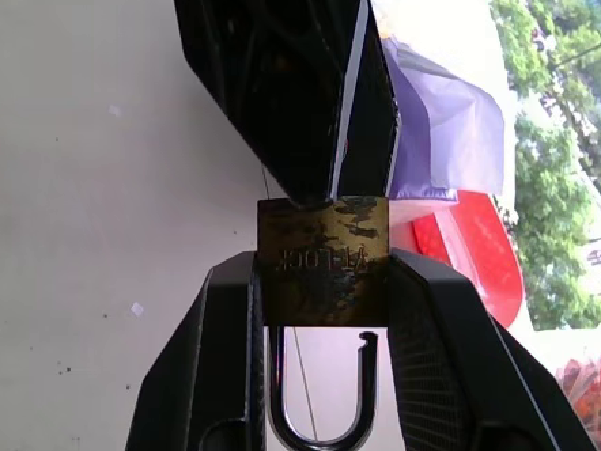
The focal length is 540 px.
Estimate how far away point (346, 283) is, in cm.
9.3
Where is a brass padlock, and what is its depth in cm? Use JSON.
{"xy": [322, 257], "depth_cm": 9.4}
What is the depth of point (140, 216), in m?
0.25
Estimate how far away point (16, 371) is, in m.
0.18
